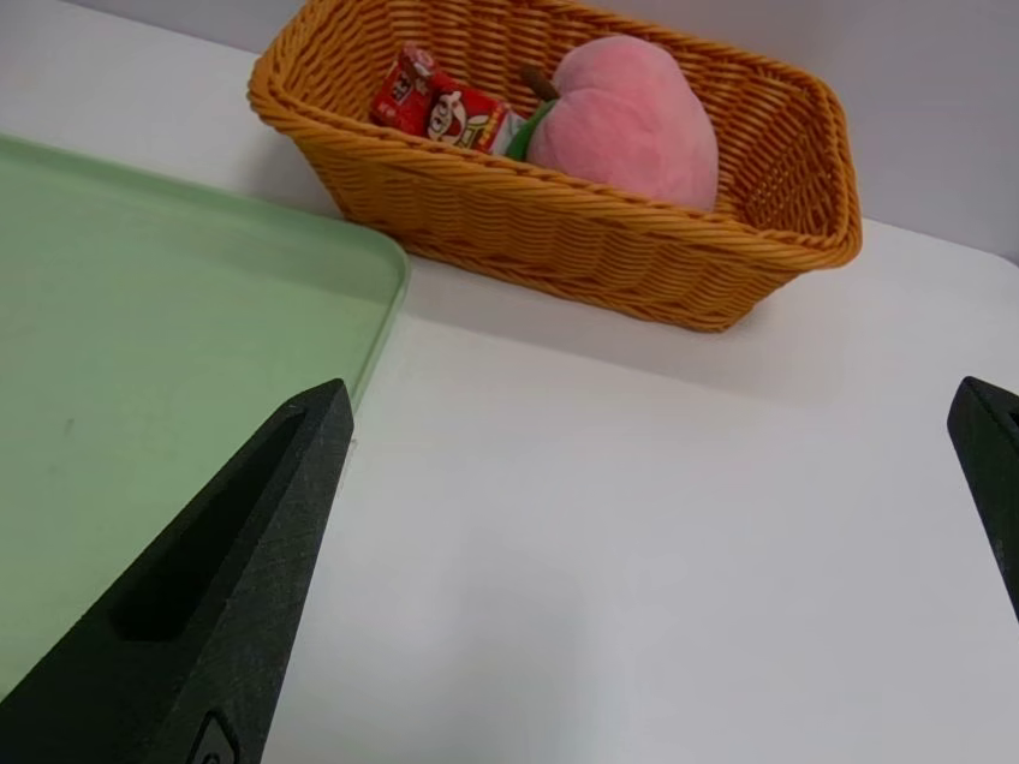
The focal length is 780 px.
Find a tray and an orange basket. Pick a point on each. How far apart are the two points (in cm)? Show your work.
Tray: at (75, 310), depth ≈ 35.0 cm
Orange basket: at (678, 266), depth ≈ 37.9 cm
Difference in the image plane ≈ 27.7 cm
Depth difference = 37.9 - 35.0 = 2.9 cm
Straight-line distance = √(difference in the image plane² + depth difference²) = √(27.7² + 2.9²) = 27.9 cm
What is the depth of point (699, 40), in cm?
46.3
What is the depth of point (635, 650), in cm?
30.7
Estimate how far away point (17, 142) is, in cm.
39.5
